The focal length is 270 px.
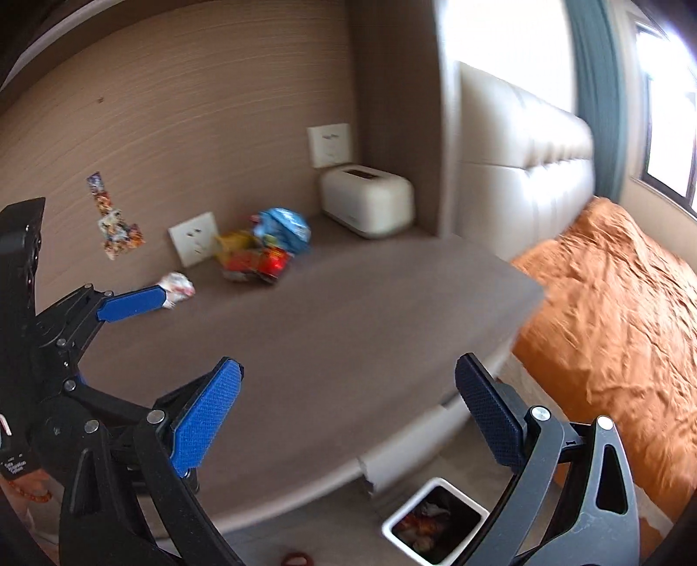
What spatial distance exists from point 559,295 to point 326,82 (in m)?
0.84

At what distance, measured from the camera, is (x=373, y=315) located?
309 mm

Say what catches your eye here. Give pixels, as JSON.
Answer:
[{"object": "white bin", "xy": [436, 527]}]

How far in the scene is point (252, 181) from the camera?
43.7cm

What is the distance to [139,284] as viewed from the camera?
40.0cm

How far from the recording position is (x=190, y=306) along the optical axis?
34.9 cm

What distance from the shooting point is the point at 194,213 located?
40.7cm

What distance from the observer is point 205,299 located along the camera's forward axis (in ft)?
1.18

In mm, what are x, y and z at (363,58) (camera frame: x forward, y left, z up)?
(366, -30, 430)

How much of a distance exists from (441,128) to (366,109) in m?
0.19

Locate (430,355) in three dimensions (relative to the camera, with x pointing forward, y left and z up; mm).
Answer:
(256, -84, -70)

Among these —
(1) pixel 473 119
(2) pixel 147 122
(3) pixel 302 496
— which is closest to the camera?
(3) pixel 302 496

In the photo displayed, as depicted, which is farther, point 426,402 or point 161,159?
point 161,159

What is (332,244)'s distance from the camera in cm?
44.7

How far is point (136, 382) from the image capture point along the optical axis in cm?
23.9

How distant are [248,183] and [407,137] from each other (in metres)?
0.29

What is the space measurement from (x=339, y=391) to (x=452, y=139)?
0.37m

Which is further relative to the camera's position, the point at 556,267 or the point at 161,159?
the point at 556,267
